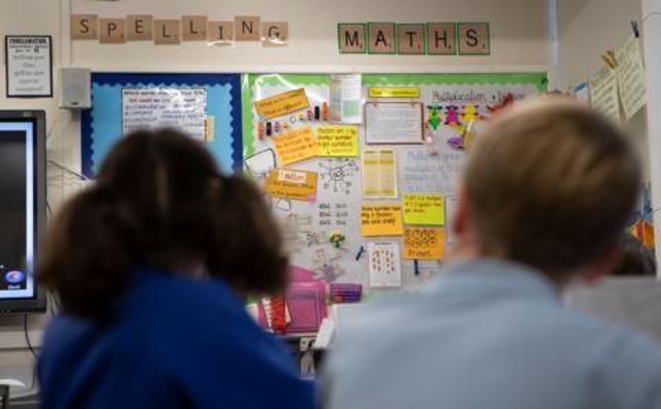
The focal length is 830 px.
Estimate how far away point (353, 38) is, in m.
3.373
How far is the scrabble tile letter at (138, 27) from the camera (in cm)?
329.3
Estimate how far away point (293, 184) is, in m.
3.266
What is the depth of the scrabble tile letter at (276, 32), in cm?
334.2
